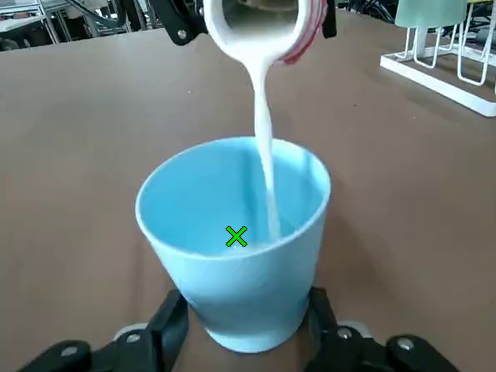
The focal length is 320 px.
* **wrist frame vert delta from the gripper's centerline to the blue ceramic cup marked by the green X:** Up by 24 mm.
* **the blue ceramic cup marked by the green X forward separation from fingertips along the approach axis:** 27 mm.
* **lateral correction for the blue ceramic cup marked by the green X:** Left by 9 mm.
